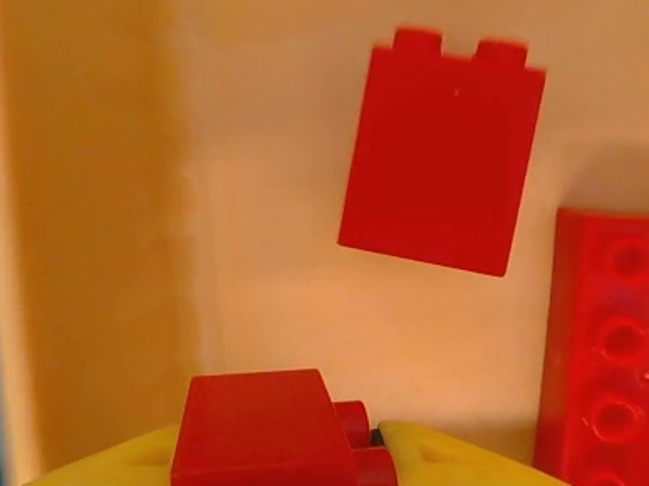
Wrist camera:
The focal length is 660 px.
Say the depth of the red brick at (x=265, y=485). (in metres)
0.065 metres.
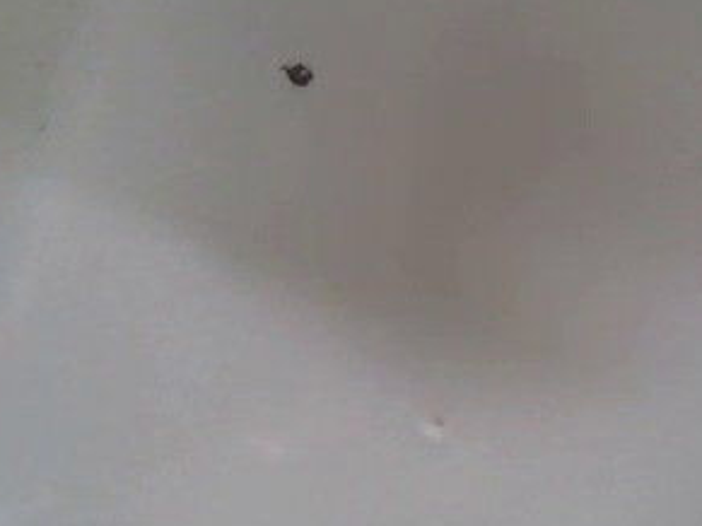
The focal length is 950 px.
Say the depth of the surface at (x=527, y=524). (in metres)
0.131 metres.
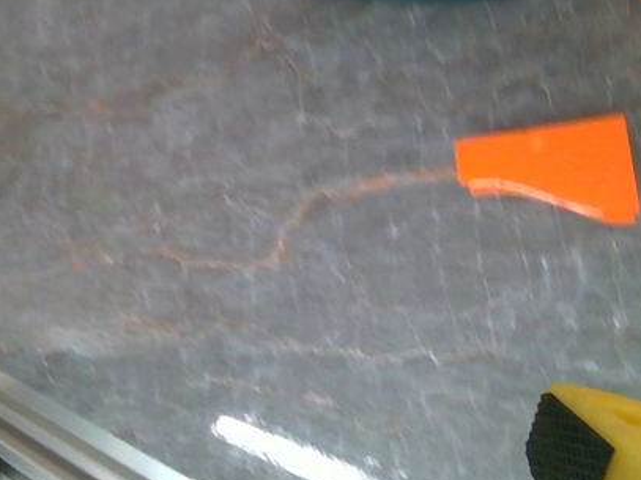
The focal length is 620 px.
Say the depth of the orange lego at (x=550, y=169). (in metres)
0.250 metres.
